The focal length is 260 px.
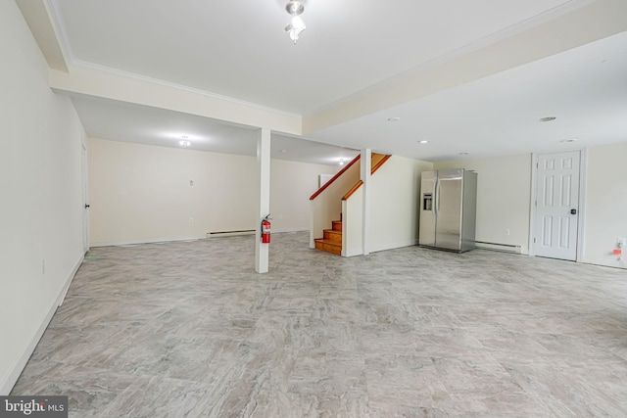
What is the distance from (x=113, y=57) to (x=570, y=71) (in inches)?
163

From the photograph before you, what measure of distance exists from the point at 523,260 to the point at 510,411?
191 inches

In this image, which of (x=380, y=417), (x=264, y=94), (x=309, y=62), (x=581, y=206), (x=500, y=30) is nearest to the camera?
(x=380, y=417)

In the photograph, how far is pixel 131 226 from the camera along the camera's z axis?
6449 millimetres

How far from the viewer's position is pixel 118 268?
427 centimetres

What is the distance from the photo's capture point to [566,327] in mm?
2477

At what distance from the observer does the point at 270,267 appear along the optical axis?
14.7 feet

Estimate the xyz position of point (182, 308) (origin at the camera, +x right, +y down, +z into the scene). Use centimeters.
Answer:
(-138, 106, 280)

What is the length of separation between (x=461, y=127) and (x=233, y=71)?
320 cm

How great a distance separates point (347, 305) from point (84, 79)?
3678mm

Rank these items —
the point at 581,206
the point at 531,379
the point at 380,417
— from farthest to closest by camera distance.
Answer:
the point at 581,206 → the point at 531,379 → the point at 380,417

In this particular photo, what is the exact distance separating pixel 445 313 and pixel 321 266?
2.22 m

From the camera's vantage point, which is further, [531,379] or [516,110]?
[516,110]

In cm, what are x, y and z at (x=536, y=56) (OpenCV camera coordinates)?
(171, -117, 203)

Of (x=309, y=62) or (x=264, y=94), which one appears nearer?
(x=309, y=62)

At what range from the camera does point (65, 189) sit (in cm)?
326

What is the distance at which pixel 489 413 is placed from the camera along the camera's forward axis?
1.45m

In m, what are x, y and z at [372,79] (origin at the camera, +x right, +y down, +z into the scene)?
(0.67, -1.47, 3.01)

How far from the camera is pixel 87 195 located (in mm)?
5633

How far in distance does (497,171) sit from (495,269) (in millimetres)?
2822

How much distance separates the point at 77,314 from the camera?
2604 mm

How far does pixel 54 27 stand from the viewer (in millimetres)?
2068

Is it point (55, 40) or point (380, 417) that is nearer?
point (380, 417)
